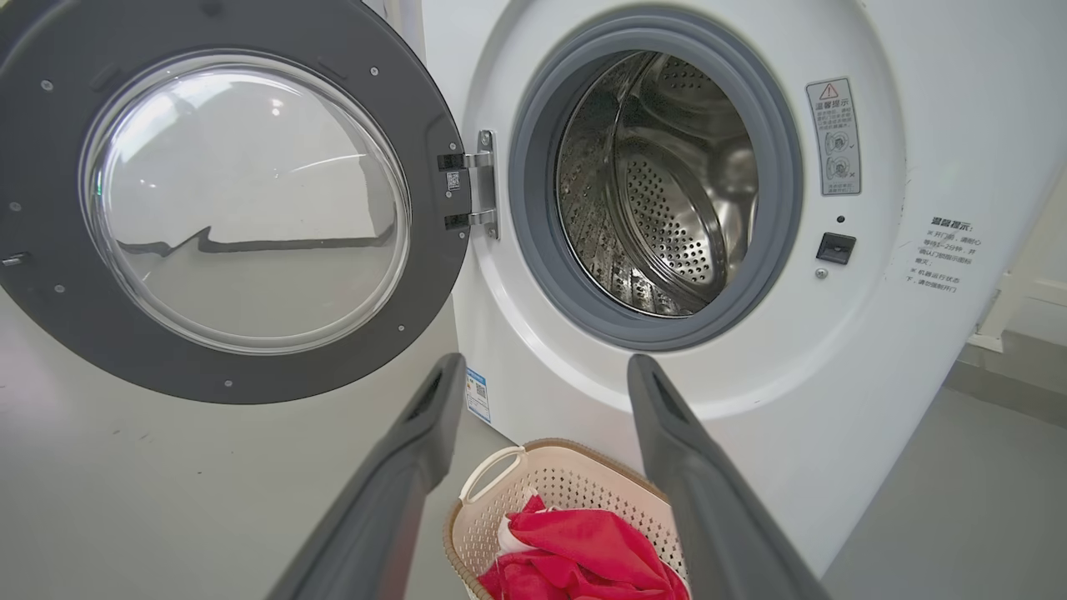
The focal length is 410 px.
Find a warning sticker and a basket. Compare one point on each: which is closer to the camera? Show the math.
Warning sticker: at (831, 102), depth ≈ 29.2 cm
Basket: at (579, 480), depth ≈ 61.2 cm
Comparison: 29.2 < 61.2
Answer: warning sticker
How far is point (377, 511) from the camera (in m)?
0.068
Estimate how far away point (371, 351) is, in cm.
56.8
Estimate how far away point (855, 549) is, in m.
0.604
